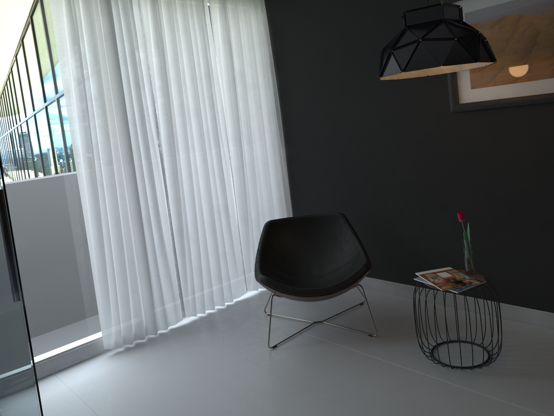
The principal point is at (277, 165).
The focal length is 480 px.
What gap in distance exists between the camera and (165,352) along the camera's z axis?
10.3 ft

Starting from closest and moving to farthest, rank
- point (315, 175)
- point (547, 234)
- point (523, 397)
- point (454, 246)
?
1. point (523, 397)
2. point (547, 234)
3. point (454, 246)
4. point (315, 175)

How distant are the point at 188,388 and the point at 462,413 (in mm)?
1425

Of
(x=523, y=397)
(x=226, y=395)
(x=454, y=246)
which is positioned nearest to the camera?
(x=523, y=397)

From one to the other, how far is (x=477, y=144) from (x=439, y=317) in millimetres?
1163

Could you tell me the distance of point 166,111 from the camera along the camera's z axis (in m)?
3.48

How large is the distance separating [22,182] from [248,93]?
1.85 meters

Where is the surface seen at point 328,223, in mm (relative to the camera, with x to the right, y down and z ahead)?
(382, 438, 3568)

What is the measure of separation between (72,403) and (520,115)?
3.02 metres

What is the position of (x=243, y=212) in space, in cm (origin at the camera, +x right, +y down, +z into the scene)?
(-28, 39, 397)

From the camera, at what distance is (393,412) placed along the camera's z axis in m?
2.23

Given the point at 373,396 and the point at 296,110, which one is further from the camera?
the point at 296,110

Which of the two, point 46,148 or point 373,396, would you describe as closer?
point 373,396

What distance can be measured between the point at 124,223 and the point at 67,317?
693 mm

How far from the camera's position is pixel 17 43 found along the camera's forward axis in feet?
9.74

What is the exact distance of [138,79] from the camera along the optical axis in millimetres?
3319

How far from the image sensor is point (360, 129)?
3662mm

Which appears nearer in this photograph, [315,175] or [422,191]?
[422,191]

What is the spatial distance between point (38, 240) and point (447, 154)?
2701 mm

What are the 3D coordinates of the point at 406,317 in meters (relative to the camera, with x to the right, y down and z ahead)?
(0.87, 1.03, 3.22)

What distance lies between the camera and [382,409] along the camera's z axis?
2262mm

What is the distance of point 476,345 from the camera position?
2.74 m

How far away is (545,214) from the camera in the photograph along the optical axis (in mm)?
2772
